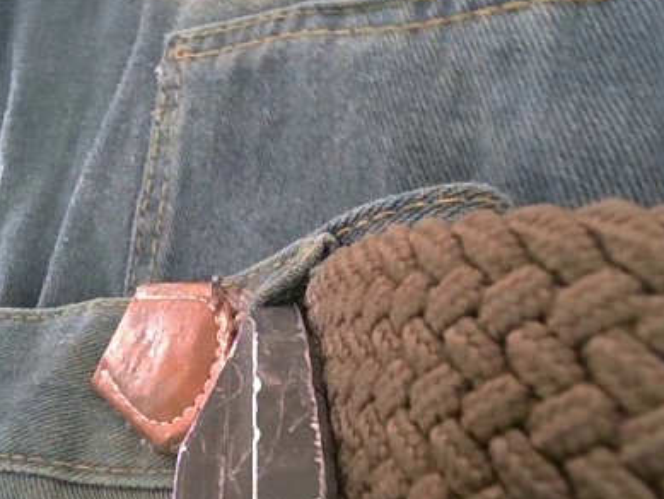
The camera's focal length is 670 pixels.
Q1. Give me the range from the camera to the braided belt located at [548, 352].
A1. 2.4 inches

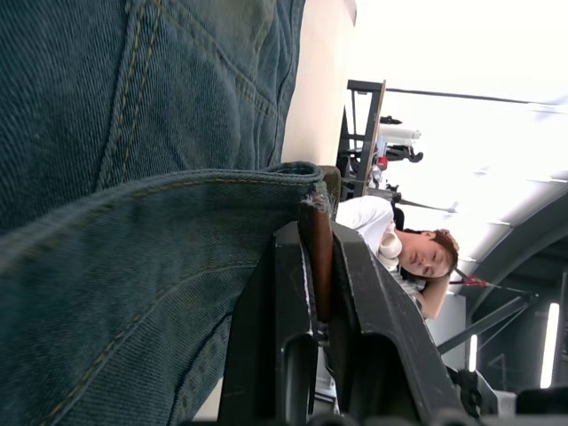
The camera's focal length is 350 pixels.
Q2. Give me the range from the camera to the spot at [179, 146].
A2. 5.0 inches

